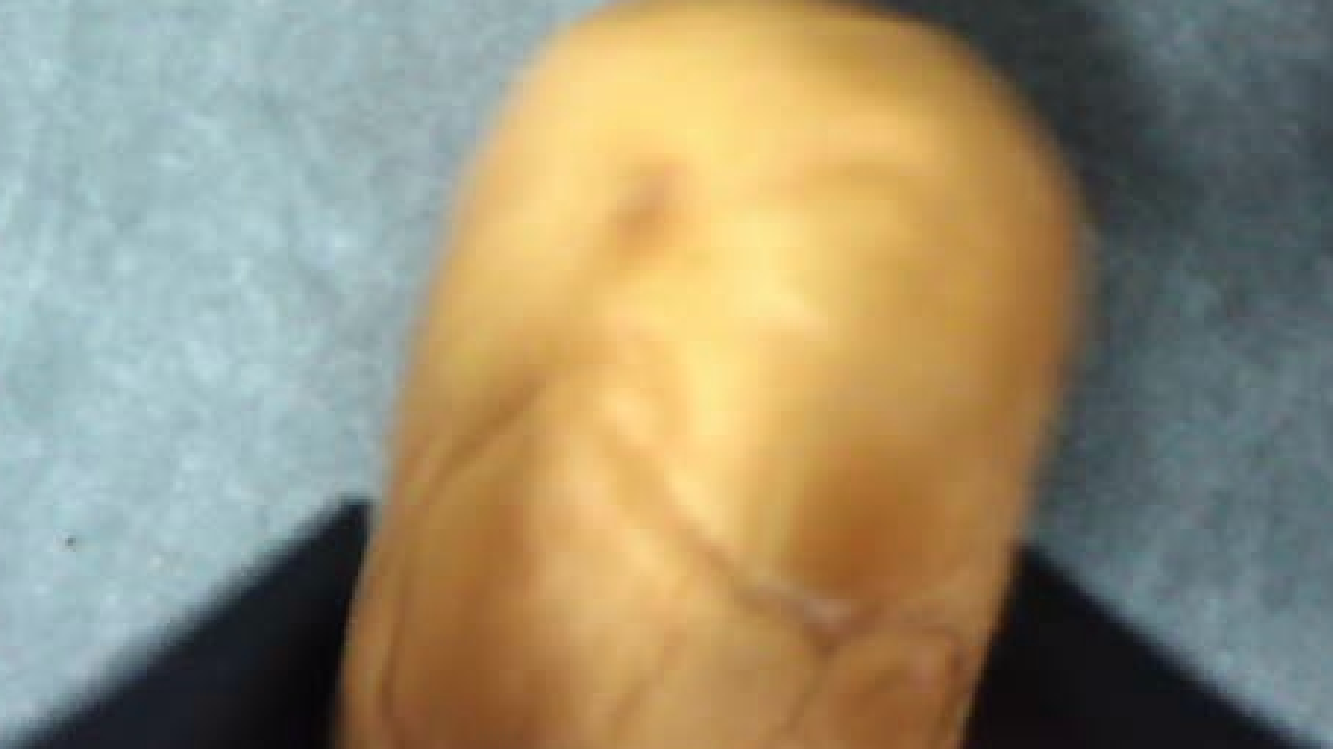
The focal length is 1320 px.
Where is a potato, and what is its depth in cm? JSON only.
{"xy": [738, 371], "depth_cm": 8.0}
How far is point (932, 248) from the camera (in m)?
0.084
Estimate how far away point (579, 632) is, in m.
0.078
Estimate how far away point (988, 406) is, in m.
0.084
